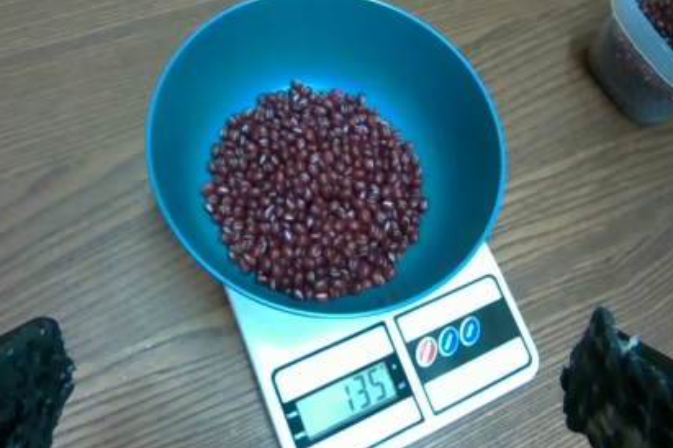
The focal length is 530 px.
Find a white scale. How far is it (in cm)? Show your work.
Location: (372, 380)
Edge pixels: (258, 380), (527, 332)
Span in pixels = √((527 − 258)² + (380 − 332)²) = 273 px
Actual span ≈ 15.5 cm
Distance = focal length × actual span ÷ span in pixels = 530 × 15.5 ÷ 273 = 30.1 cm
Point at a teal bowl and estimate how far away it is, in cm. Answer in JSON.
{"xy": [329, 38], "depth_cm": 30.1}
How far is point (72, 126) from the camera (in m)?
0.337
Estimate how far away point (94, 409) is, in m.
0.273
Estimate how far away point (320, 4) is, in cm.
28.2
